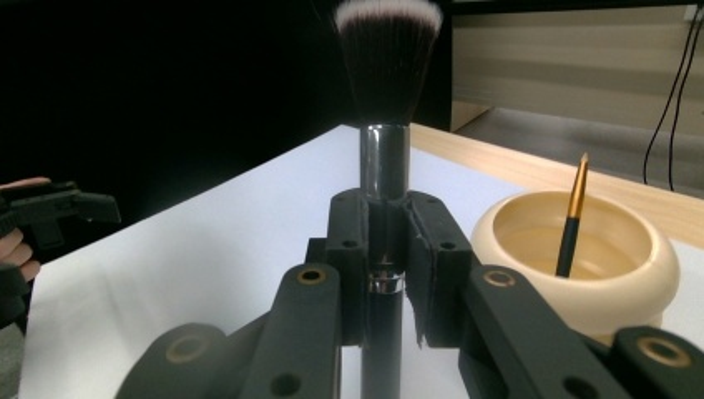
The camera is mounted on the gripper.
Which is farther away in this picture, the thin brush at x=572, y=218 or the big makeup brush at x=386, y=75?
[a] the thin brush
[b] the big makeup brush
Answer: a
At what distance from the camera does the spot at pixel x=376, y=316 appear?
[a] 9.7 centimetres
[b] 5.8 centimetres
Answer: a
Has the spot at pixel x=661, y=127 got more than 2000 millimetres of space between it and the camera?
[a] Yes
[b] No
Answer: b
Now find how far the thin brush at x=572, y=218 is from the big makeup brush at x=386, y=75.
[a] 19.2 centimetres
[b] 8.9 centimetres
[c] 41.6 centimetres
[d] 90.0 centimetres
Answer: a
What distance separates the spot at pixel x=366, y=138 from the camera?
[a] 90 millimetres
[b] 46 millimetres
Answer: a
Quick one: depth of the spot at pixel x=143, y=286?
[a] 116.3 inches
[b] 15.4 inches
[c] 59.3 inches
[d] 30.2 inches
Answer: b
